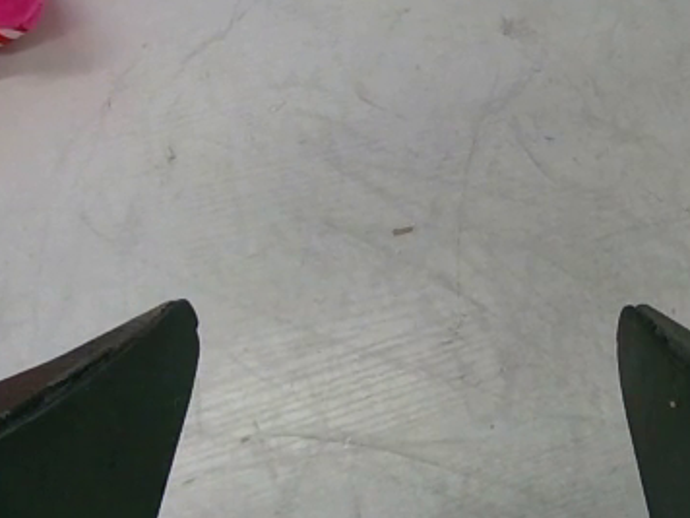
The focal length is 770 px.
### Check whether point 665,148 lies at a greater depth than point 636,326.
yes

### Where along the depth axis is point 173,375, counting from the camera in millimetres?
about 141 mm

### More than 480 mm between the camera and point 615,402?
no

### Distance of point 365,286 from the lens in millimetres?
about 372 mm

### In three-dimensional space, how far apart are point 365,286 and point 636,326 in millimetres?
about 244 mm

